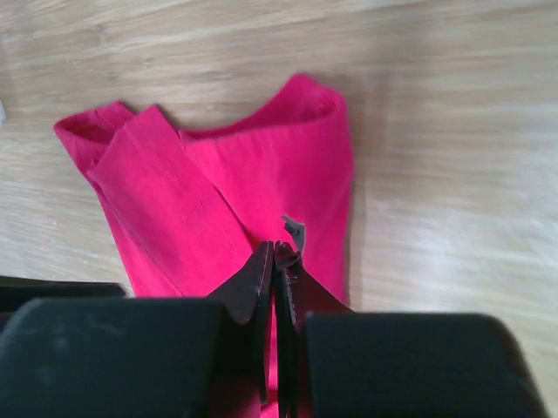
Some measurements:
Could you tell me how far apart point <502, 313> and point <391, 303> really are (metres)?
0.05 m
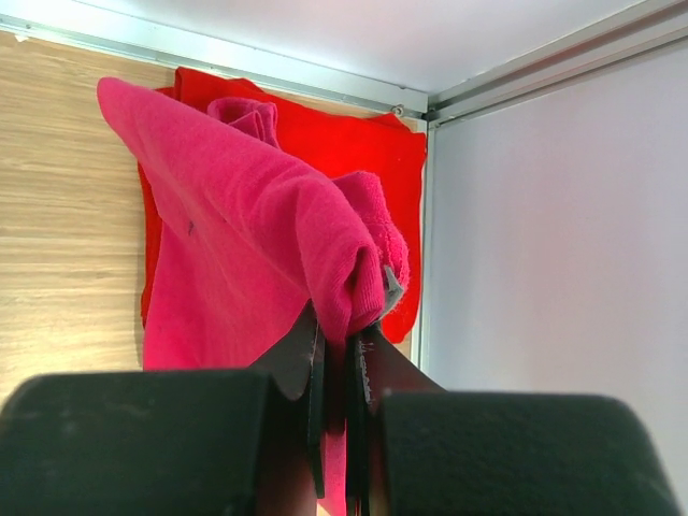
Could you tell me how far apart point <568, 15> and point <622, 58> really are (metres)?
0.05 m
